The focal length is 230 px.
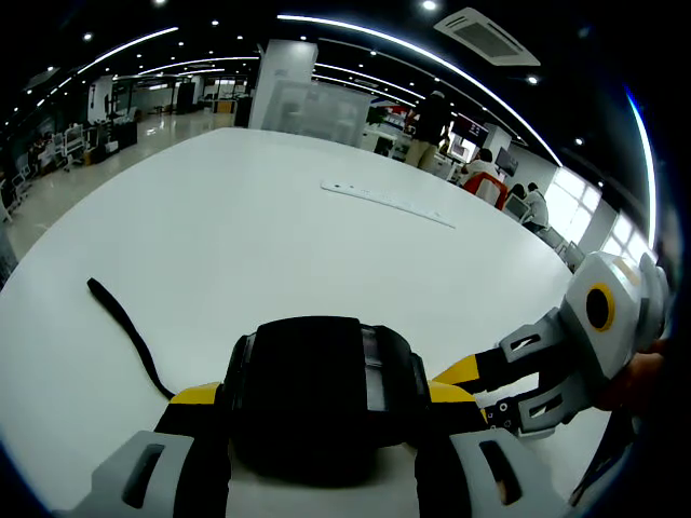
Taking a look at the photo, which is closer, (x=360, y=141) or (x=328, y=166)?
(x=328, y=166)

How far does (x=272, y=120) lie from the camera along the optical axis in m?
0.876

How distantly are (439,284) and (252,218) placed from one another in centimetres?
24.5

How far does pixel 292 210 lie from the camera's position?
0.298 m

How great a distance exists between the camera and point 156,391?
0.099 metres

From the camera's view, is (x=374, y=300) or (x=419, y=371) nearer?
(x=419, y=371)

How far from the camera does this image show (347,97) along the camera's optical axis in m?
0.833

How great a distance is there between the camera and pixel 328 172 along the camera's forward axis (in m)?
0.476

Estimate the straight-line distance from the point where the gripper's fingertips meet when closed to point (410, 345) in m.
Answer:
0.091

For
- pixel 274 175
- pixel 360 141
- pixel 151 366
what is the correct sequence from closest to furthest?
1. pixel 151 366
2. pixel 274 175
3. pixel 360 141

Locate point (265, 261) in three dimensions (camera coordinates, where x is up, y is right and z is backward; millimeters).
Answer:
(12, -67, -213)

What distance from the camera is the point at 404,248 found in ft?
0.988

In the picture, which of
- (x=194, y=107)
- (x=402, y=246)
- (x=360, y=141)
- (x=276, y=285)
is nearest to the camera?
(x=276, y=285)

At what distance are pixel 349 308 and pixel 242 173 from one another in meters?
0.328

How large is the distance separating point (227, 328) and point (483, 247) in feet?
1.593

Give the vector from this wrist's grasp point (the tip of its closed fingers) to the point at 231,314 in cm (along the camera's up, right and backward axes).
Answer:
(2.7, -8.2, -4.5)

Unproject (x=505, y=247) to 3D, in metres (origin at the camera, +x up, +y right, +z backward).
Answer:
(0.070, 0.458, -0.485)

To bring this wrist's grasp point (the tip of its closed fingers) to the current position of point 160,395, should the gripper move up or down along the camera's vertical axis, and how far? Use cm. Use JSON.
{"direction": "down", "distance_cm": 1.9}

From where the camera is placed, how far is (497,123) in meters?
4.045

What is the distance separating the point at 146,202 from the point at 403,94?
6354 mm

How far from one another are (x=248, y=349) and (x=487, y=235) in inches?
24.18

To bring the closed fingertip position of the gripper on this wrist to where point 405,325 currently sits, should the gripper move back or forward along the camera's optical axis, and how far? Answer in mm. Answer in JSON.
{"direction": "forward", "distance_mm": 83}

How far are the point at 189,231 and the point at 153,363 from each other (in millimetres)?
156

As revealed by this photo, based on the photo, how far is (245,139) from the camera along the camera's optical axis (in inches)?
22.72

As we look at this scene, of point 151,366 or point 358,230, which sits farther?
point 358,230

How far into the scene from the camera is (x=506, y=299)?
0.289 meters

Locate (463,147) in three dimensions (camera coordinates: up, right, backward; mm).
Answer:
(2682, 2732, -3743)
